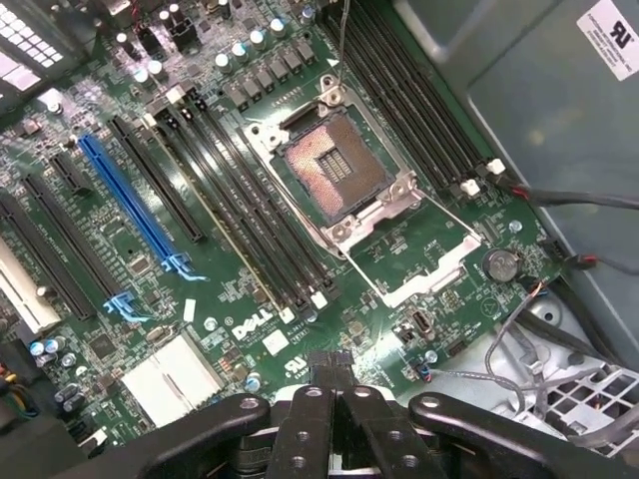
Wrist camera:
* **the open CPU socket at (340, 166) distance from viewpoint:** 25 cm
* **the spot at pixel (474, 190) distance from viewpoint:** 24 cm
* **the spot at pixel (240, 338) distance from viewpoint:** 25 cm
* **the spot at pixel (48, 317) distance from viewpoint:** 23 cm
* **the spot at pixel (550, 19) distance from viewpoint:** 17 cm
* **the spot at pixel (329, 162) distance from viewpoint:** 25 cm
